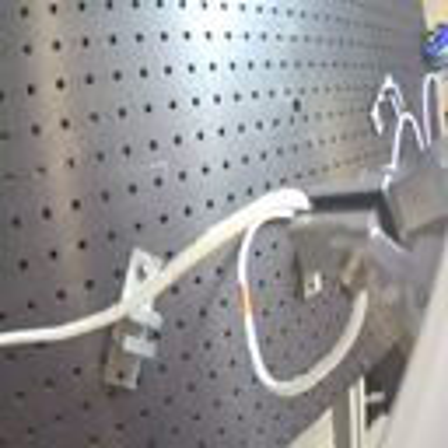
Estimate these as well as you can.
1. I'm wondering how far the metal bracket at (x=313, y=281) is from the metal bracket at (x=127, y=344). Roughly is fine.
23 centimetres
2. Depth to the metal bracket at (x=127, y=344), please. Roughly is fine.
27 centimetres
